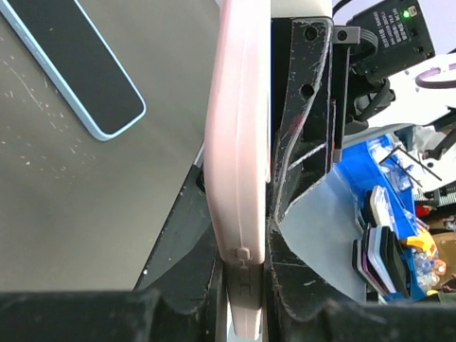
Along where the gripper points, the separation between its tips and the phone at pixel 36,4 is 235mm.
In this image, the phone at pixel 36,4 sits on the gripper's left.
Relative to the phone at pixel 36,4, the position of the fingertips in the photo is lower.
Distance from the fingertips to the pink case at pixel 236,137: 80mm.
